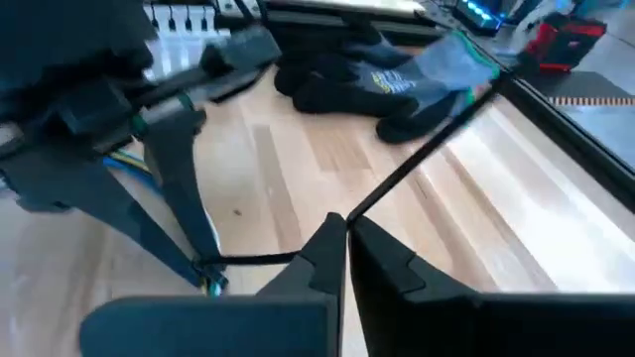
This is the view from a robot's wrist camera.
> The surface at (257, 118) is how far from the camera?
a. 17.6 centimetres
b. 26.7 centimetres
b
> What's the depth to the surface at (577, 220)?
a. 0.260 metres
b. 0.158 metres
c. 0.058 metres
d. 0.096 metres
a
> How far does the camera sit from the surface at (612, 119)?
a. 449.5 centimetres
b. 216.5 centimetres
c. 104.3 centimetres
b
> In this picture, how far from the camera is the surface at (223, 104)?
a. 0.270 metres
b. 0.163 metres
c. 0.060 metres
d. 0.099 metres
a
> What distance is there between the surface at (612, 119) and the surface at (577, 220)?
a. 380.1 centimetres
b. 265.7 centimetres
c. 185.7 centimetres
b
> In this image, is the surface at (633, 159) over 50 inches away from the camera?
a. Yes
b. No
a
